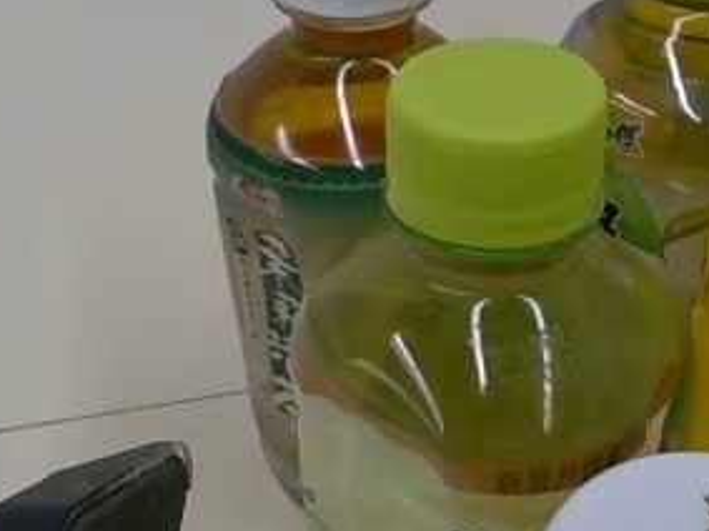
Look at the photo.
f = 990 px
camera-to-surface at (419,78) distance = 14 centimetres.
range to the surface at (266,76) = 21 centimetres.
depth of the surface at (397,166) = 14 centimetres.
the surface at (524,214) distance from the surface at (266,76) = 9 centimetres.
the surface at (642,286) z distance from camera = 15 centimetres.
larger camera distance the surface at (707,472) or the surface at (524,214) = The surface at (524,214).
